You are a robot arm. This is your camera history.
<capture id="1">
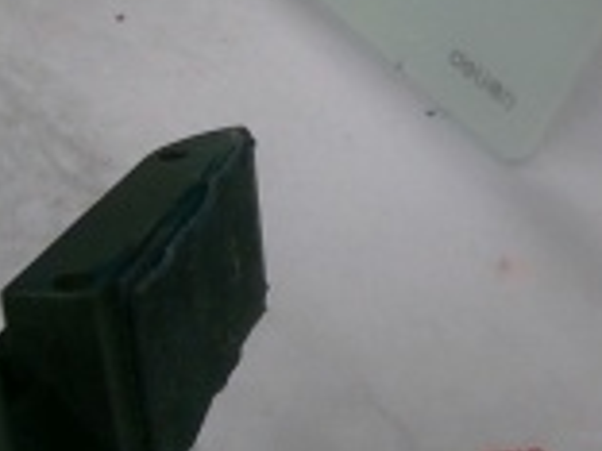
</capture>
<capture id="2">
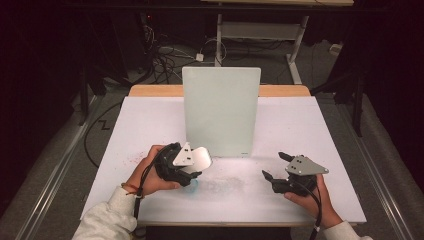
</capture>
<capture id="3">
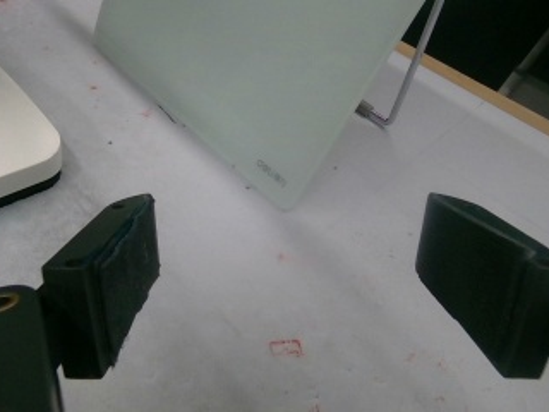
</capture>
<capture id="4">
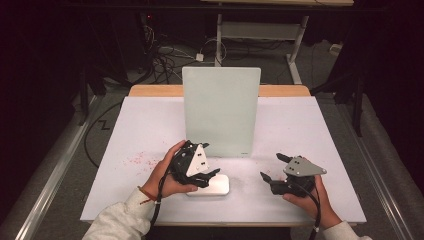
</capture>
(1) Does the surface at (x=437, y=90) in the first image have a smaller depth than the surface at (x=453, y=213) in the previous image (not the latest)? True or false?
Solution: false
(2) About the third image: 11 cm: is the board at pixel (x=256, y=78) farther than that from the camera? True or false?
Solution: true
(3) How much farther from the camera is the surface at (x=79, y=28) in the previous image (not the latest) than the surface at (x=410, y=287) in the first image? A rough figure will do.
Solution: 11 cm
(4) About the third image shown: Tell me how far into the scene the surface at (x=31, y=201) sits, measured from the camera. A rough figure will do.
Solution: roughly 17 cm
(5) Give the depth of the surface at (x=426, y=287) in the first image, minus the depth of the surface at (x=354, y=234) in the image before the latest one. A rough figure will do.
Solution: -3 cm
